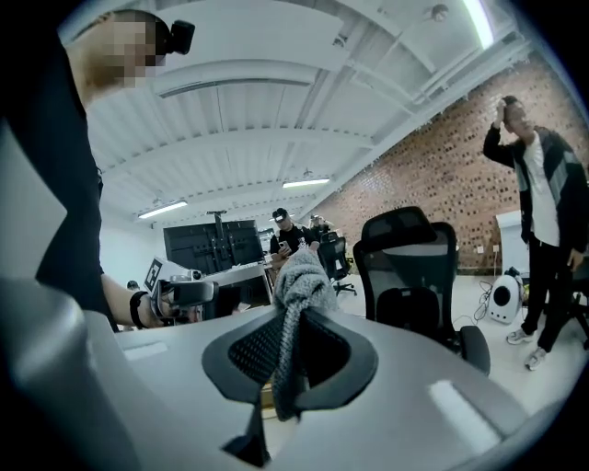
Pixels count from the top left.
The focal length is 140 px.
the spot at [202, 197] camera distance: 9 ft
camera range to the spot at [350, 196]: 11 ft
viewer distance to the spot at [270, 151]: 7 ft
